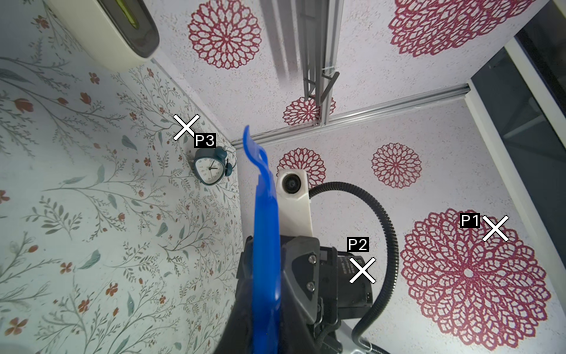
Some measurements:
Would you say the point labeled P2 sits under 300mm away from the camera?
yes
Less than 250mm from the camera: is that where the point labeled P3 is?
no
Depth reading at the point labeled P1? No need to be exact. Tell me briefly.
Roughly 677mm.
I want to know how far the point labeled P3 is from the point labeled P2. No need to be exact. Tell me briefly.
Around 476mm, point to point.
